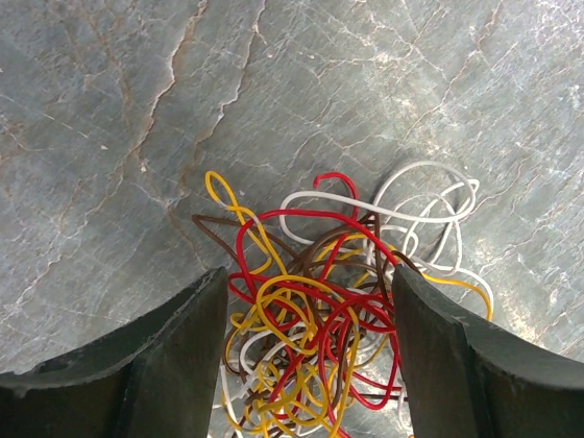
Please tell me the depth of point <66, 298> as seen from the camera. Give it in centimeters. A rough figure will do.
18cm

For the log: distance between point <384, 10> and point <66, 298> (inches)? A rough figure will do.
6in

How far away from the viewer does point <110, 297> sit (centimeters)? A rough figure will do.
18cm

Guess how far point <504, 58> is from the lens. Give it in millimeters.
174mm

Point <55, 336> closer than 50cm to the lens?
Yes

